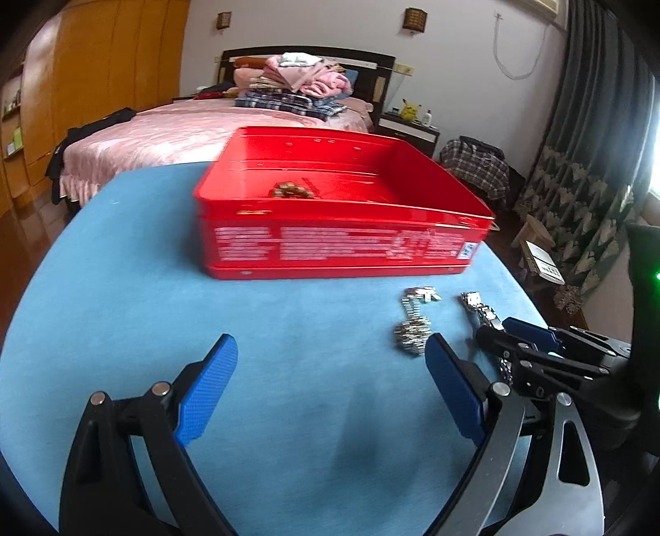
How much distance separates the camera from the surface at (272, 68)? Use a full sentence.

From the viewpoint of this photo, the surface at (272, 68) is 102.0 cm away.

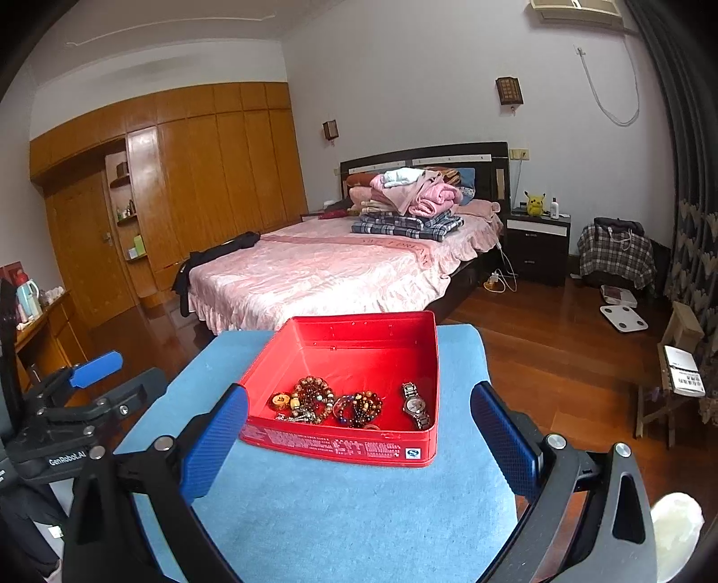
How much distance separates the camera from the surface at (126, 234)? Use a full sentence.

From the viewpoint of this photo, the surface at (126, 234) is 222.1 cm away.

